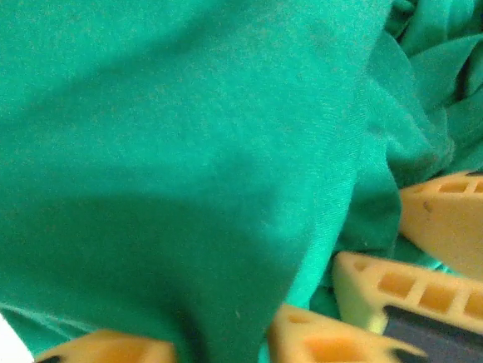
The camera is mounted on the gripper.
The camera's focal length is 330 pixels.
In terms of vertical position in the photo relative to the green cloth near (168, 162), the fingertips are further down.
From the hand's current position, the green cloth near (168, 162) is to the left.
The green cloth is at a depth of 0.09 metres.
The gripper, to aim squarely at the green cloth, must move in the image up.
